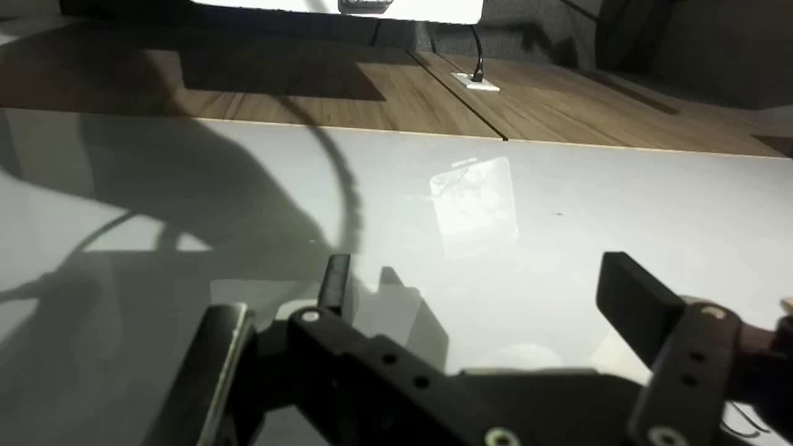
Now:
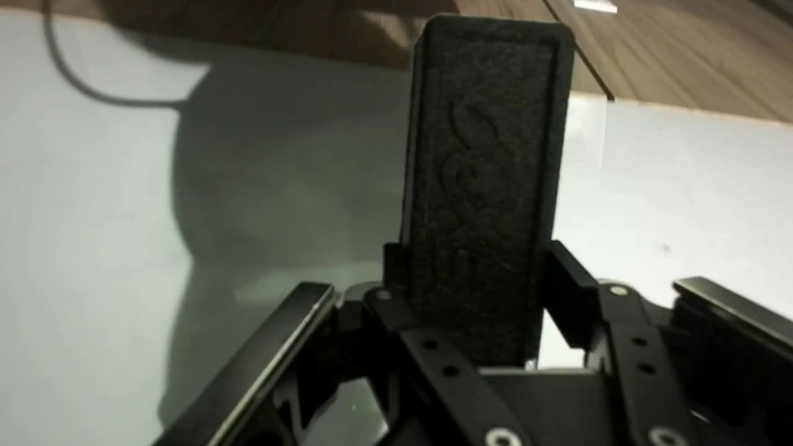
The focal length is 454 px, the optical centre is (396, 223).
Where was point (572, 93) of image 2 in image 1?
[476, 138]
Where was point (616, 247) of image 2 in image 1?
[526, 217]
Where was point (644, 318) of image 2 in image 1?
on the gripper
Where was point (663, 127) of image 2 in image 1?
[545, 153]
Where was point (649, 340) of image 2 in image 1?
on the gripper
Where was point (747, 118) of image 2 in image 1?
[601, 145]
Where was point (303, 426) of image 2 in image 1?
on the gripper
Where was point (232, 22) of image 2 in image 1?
[205, 106]
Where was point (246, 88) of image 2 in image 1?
[231, 145]
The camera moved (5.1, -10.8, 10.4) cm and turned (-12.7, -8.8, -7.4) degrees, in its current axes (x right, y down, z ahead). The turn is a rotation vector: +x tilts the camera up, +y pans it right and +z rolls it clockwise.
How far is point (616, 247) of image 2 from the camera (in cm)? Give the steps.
Match in image 1: (526, 217)
Lens distortion: small
Corrected for the turn = (526, 217) rotated by (12.7, 8.8, 7.4) degrees = (616, 134)
Parallax in y = 134 - 247 = -113 px
Pixels from centre = 134 - 223 = -89 px
Depth = (focal length * move down - pixels from centre * move ahead) / parallax = (454 * (-10.8) - (-89) * 10.4) / (-113) = (-4903.2 - (-925.6)) / (-113) = -3977.6 / (-113) = 35.2 cm
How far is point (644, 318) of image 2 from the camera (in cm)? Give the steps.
Match in image 1: it moves with the camera, so can't triangulate
Estimated depth: about 11.0 cm
